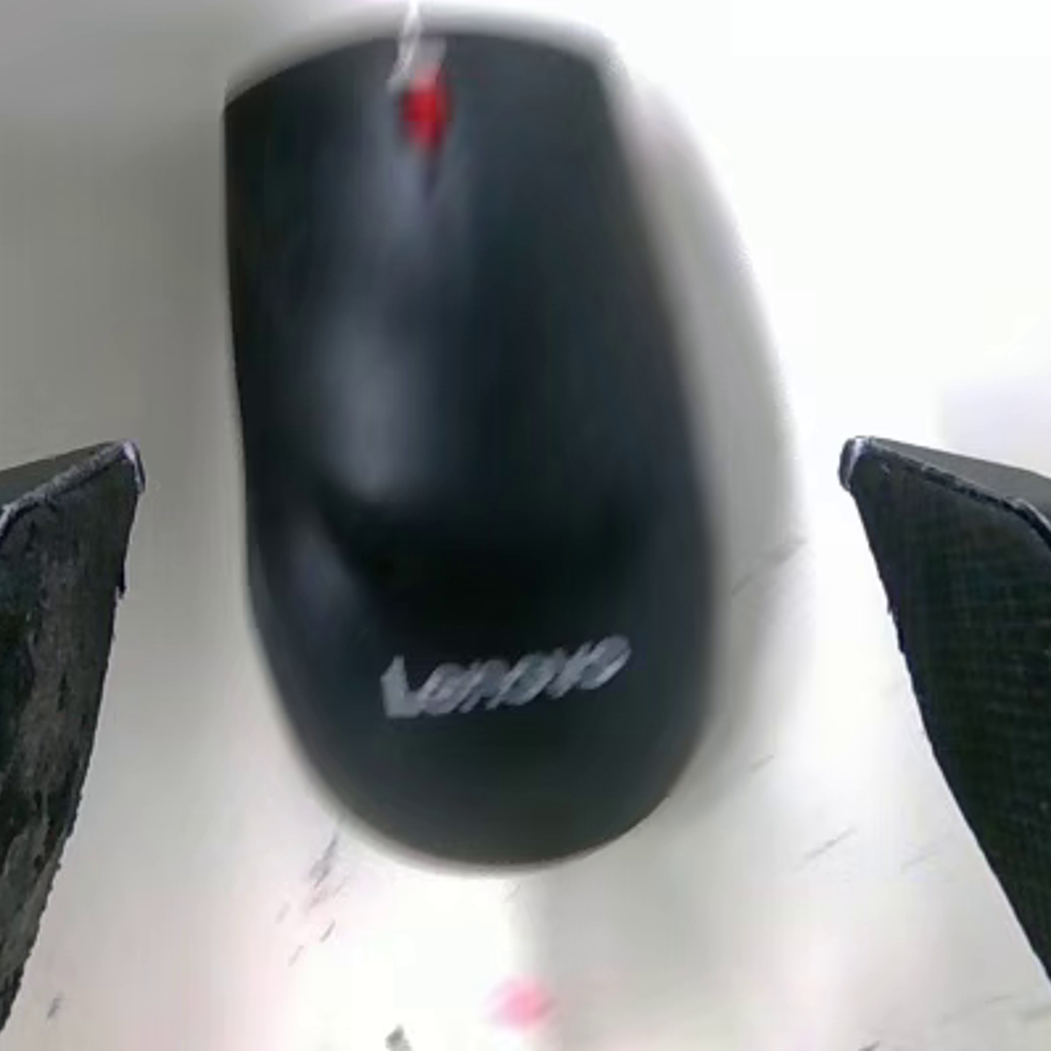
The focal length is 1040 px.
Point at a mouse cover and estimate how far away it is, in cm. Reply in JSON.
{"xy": [460, 447], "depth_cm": 12.0}
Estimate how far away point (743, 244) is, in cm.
15.7
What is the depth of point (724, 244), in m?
0.157
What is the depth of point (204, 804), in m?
0.137
